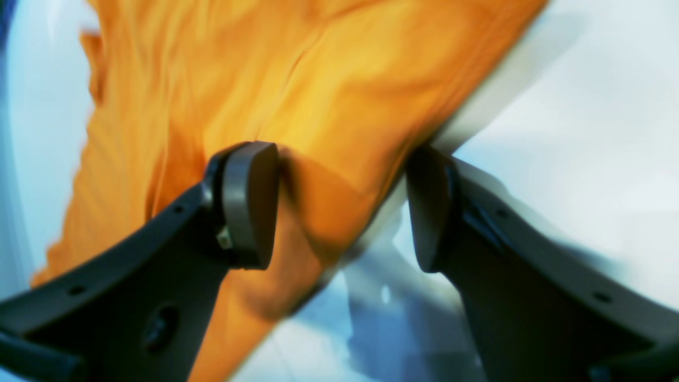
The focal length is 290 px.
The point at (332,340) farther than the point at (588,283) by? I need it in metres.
I'd say 0.081 m.
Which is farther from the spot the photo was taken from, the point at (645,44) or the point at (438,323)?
The point at (438,323) is deeper.
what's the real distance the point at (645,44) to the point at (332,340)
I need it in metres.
It comes to 0.151 m.
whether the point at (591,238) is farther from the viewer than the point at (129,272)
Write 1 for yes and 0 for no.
1
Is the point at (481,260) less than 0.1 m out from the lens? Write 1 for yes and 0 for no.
1
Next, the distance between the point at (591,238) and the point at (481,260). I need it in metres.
Estimated: 0.042 m.
